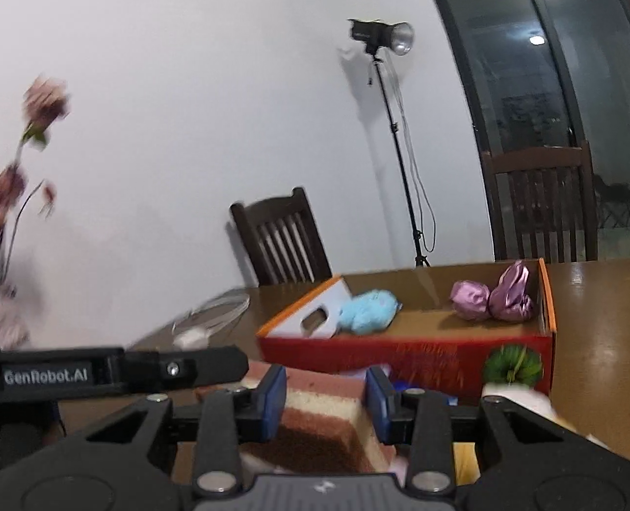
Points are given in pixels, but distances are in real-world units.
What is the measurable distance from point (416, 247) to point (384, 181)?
43.8 centimetres

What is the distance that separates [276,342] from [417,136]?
5.742 ft

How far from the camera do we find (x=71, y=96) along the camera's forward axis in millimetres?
641

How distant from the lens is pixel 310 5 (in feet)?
5.366

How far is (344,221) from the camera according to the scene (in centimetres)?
167.8

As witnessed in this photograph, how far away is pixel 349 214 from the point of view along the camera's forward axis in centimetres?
172.4

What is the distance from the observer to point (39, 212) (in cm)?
58.0

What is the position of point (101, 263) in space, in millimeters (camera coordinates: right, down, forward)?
(-469, 9, 704)

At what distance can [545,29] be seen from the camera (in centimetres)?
139.5

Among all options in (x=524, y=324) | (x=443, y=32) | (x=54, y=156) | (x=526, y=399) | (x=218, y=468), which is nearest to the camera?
(x=218, y=468)

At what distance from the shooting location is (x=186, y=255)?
0.913m

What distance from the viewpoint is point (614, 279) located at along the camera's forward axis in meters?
0.437

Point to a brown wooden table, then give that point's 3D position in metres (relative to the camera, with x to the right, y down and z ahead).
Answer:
[628, 336], at (0.362, 0.083, 0.296)

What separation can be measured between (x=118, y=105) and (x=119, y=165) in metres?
0.162

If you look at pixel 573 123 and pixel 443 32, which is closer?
pixel 573 123

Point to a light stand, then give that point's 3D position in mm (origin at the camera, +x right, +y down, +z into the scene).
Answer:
(394, 131), at (394, -636, 1741)

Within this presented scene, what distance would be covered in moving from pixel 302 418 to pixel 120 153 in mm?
844

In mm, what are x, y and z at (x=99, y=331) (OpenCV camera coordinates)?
(-467, 154, 677)

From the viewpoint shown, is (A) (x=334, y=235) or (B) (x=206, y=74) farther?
(A) (x=334, y=235)
